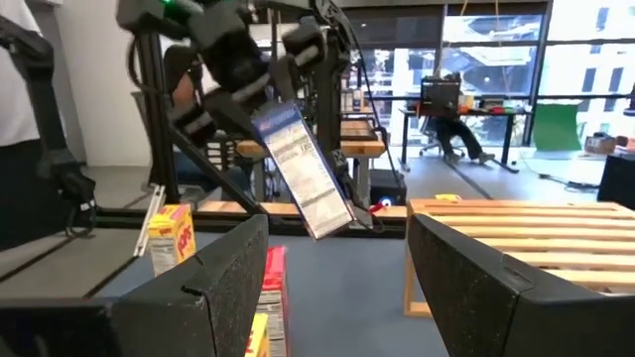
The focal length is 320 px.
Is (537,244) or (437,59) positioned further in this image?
(437,59)

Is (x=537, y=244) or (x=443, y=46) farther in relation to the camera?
(x=443, y=46)

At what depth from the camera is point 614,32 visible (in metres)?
3.843

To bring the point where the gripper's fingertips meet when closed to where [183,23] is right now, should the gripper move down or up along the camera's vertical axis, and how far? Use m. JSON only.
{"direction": "up", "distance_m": 0.168}

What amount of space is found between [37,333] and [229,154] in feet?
6.138

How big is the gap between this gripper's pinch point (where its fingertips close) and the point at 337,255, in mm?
521

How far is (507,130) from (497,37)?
47.57 inches

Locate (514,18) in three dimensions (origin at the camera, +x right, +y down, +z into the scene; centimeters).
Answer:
(250.3, -196.5, 396.6)

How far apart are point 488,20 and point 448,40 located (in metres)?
0.522

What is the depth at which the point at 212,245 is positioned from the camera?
79 millimetres

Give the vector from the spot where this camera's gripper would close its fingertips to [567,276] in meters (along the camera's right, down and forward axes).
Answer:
(0.187, 0.062, 0.138)

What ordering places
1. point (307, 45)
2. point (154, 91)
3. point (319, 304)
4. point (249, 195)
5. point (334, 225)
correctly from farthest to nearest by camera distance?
1. point (249, 195)
2. point (154, 91)
3. point (319, 304)
4. point (307, 45)
5. point (334, 225)

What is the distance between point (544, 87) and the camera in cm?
412.1

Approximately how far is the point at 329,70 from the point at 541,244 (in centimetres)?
42.9

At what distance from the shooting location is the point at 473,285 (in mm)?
71

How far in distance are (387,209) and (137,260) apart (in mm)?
555

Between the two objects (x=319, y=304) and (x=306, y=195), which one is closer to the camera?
(x=306, y=195)

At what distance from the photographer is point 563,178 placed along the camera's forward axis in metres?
3.505

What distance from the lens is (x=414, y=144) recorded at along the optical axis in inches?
174.09

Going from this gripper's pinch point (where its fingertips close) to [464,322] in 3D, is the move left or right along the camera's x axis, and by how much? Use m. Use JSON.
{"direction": "right", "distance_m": 0.025}

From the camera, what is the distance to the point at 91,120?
12.222ft

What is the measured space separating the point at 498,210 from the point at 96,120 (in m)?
4.411

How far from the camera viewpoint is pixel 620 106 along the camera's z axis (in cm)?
397.6

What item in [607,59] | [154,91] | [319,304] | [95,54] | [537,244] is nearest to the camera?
[537,244]

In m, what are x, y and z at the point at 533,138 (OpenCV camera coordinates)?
(2.930, -0.485, 4.252)

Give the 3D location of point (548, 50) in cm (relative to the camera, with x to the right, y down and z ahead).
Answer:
(295.3, -157.9, 399.8)

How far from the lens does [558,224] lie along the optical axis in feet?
1.121
